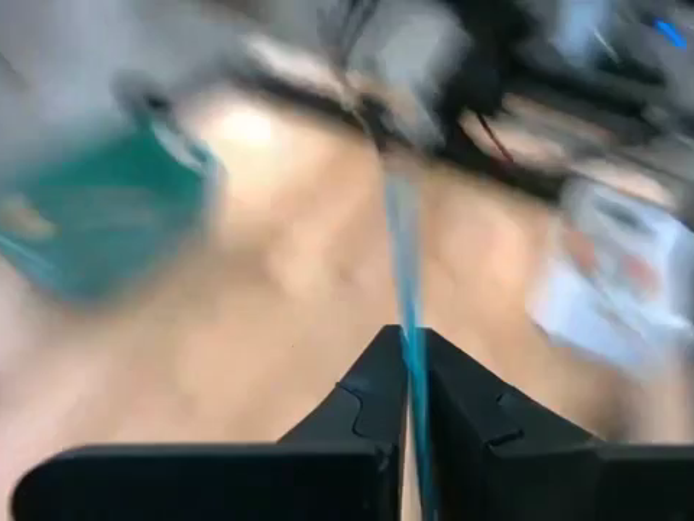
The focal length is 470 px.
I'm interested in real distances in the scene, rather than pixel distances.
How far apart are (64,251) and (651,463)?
54.9cm

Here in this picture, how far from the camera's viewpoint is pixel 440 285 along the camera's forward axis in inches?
21.11

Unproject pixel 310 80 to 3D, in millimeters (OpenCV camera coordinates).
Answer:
(-66, -326, 854)

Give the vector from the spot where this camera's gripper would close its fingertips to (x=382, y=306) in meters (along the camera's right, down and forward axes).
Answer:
(0.024, 0.029, 0.394)

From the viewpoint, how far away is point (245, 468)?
35mm

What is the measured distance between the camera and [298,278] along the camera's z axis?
0.51 meters

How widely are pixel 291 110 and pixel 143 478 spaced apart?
790 mm

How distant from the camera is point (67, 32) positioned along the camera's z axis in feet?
9.17

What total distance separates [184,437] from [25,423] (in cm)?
12.0

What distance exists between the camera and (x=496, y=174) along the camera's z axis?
70.0cm

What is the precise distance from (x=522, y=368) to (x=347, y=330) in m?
0.18

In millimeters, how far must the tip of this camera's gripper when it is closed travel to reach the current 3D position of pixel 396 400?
40

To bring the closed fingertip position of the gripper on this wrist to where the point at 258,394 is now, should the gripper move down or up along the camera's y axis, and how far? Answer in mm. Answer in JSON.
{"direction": "down", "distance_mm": 96}

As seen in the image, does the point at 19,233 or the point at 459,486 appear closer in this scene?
the point at 459,486

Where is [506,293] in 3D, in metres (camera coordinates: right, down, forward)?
(0.188, 0.038, 0.541)

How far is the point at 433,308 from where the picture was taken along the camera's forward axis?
0.51 meters

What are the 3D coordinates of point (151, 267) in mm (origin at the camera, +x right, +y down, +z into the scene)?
(-198, 7, 482)

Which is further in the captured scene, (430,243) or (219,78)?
(219,78)

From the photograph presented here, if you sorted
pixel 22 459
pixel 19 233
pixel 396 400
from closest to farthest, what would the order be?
pixel 396 400, pixel 22 459, pixel 19 233

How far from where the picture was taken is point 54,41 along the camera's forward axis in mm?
2709

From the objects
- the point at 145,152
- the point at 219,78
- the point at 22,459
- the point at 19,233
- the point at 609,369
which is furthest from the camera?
the point at 219,78

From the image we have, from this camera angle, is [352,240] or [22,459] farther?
[352,240]

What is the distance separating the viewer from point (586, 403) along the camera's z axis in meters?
0.45

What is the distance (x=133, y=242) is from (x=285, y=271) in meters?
0.17

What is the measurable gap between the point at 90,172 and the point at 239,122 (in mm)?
260

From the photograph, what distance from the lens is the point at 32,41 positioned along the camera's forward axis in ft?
8.76

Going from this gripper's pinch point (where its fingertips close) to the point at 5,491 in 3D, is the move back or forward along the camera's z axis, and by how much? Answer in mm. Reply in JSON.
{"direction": "forward", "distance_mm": 224}
